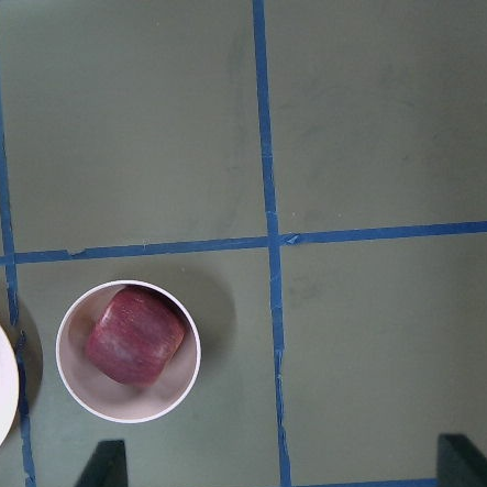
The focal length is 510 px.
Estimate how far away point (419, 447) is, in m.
0.475
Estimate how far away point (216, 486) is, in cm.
48.3
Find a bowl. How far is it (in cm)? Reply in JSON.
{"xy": [110, 400], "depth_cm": 44.3}
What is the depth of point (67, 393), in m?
0.479
